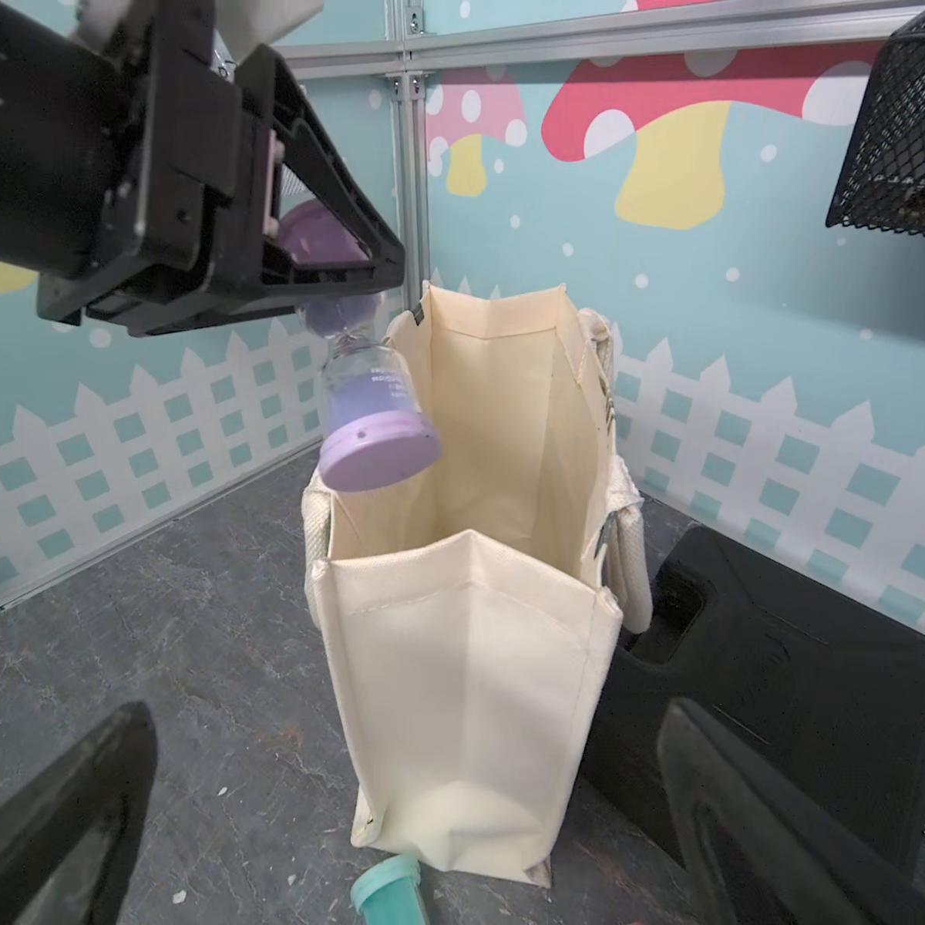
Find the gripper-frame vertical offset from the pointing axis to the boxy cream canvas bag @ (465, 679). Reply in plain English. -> In gripper coordinates, the vertical correction needed to align with the boxy cream canvas bag @ (465, 679) is 126 mm down.
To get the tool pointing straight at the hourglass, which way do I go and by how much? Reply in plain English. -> The horizontal and vertical correction to target the hourglass is 13 mm to the left and 15 mm up.
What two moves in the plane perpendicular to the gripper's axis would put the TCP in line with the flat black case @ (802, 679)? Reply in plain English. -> To line the gripper up with the flat black case @ (802, 679) in its own frame, it should move 270 mm to the right and 206 mm down.
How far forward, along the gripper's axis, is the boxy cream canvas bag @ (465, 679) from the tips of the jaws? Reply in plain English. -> To be level with the boxy cream canvas bag, the gripper must still advance 123 mm.
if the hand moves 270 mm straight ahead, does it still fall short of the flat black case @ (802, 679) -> no
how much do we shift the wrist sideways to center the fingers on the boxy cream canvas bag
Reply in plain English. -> The left/right gap between the gripper fingers and the boxy cream canvas bag measures 27 mm to the right.
